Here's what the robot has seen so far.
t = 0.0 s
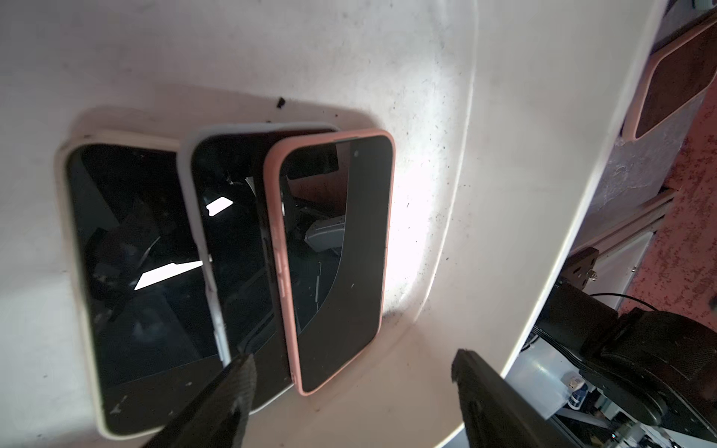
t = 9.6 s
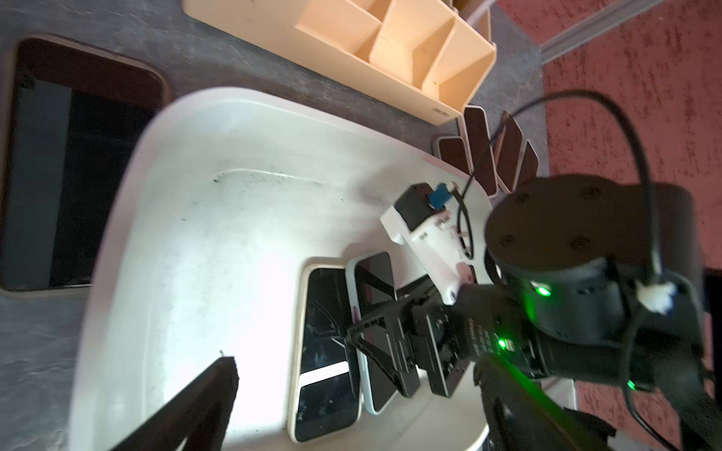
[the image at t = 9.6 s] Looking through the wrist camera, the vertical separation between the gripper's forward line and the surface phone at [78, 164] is 0.046 metres up.
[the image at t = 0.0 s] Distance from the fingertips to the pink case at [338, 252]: 0.054 metres.
